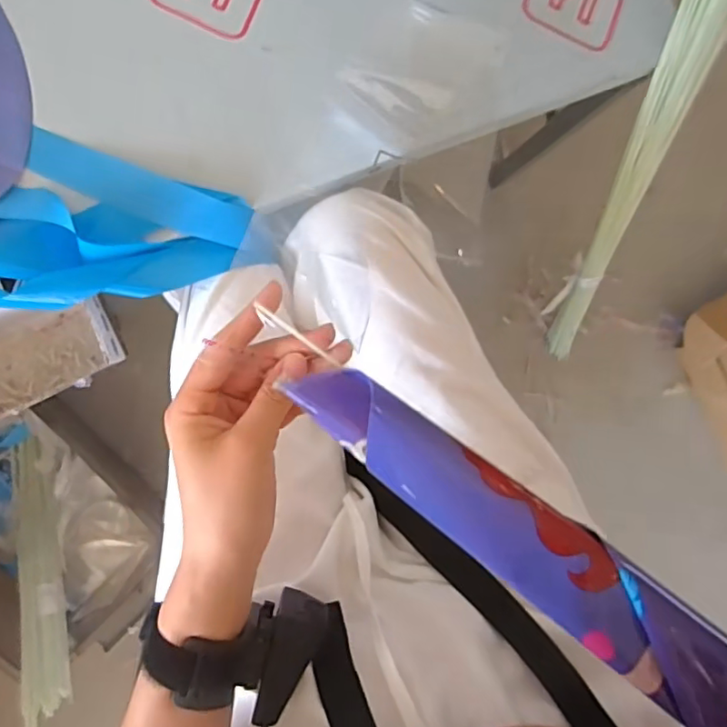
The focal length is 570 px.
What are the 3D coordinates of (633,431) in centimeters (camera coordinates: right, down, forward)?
(48.0, 11.9, 107.4)

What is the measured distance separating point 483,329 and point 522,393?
0.134 m

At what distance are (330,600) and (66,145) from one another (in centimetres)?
42.8

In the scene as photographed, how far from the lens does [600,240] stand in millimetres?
825

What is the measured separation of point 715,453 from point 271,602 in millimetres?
1003

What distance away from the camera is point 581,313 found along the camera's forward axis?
38.18 inches

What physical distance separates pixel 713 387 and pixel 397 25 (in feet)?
2.855

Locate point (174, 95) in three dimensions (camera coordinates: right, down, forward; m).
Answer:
(-0.171, -0.240, 0.490)

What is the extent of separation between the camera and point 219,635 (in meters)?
0.295

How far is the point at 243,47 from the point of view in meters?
0.500

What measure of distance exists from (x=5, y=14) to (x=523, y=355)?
2.920 feet

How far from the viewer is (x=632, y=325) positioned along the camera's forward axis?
109.6 cm

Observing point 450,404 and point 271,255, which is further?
point 271,255

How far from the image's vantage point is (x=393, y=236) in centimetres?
49.6

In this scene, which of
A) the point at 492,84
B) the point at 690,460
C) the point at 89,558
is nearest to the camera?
the point at 492,84

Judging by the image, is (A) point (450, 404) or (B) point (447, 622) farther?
(A) point (450, 404)

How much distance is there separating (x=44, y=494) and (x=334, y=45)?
27.70 inches

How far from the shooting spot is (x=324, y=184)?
0.517 m

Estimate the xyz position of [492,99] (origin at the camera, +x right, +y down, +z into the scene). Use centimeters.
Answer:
(12.0, -25.1, 54.4)

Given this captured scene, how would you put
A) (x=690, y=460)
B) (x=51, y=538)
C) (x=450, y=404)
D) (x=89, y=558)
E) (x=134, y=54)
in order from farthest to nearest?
(x=690, y=460)
(x=89, y=558)
(x=51, y=538)
(x=134, y=54)
(x=450, y=404)

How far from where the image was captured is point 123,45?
481mm

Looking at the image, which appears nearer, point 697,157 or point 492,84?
point 492,84

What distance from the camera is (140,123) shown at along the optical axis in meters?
0.484
